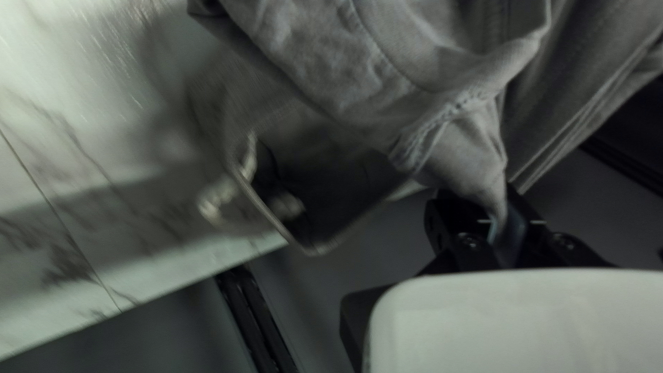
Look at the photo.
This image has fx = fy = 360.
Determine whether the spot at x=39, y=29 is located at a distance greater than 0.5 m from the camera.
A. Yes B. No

B

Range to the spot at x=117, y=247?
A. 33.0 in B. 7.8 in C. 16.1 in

C

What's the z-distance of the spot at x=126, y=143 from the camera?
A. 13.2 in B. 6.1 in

A

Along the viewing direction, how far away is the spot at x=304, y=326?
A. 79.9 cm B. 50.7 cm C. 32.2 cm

B

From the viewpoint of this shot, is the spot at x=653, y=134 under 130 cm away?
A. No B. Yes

B

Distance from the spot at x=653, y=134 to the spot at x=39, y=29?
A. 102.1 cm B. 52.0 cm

A

